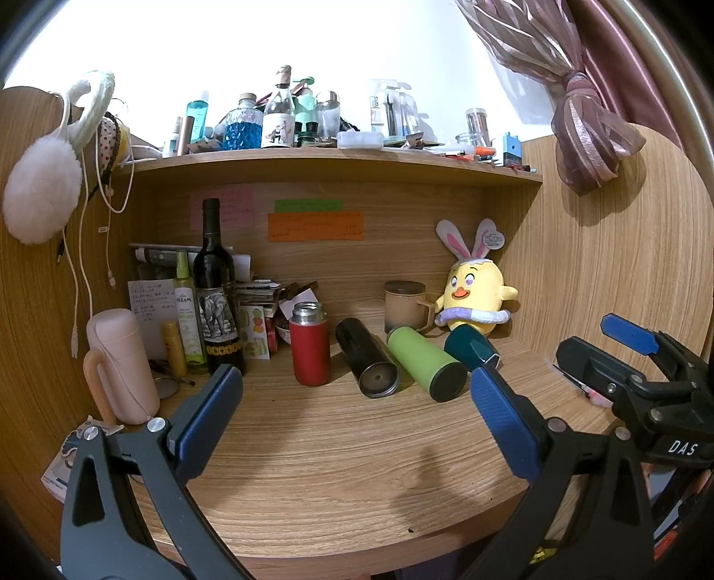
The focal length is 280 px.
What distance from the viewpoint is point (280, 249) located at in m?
0.575

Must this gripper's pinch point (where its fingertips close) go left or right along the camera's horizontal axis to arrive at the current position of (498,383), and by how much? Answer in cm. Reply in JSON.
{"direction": "right", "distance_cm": 5.3}

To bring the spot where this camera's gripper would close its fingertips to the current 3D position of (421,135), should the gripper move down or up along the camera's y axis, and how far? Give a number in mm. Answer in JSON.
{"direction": "up", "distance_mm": 259}

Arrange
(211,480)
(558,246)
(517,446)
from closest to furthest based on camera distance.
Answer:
(517,446), (211,480), (558,246)

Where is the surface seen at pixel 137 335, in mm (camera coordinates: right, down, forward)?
(-288, 61, 272)

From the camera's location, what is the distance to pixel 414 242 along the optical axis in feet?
2.091

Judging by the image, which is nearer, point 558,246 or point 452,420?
point 452,420

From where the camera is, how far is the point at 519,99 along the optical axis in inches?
18.65

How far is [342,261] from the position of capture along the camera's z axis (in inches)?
24.05

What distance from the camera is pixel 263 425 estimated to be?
315mm

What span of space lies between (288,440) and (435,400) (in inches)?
8.31

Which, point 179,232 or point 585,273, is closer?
point 585,273

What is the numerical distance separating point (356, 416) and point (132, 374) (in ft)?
1.009

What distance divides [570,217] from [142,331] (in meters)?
0.803

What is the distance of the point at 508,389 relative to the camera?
8.4 cm

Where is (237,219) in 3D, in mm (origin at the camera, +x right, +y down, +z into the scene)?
(-257, -149, 538)

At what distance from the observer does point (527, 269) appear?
510mm

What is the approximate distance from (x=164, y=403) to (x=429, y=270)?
2.057 ft

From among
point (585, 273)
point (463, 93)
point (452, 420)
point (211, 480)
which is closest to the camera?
point (211, 480)

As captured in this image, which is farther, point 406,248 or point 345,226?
point 406,248

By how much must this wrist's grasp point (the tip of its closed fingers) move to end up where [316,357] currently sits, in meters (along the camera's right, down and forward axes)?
(-0.061, 0.068, 0.272)

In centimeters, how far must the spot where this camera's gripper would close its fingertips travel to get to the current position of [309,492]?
19.3

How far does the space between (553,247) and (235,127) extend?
23.52 inches

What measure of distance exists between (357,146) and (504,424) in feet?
1.176

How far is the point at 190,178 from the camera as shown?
0.399m

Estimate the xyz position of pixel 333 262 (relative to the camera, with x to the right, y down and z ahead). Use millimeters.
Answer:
(-53, -60, 606)

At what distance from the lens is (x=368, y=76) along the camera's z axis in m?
0.528
